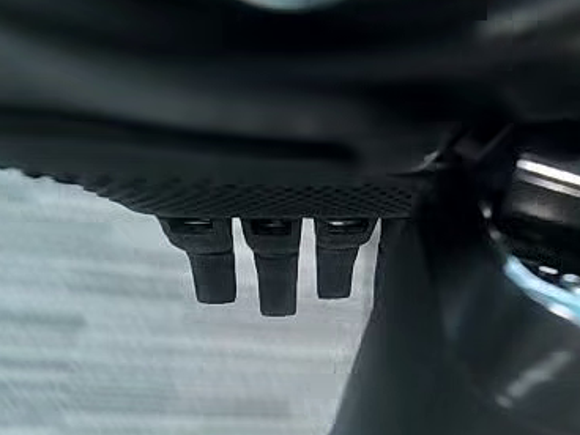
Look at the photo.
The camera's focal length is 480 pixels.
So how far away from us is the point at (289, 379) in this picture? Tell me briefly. About 20.8 inches from the camera.
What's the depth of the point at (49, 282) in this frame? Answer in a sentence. The point at (49, 282) sits about 24.0 inches away.
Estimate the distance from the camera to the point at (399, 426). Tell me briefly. 2.6 inches.
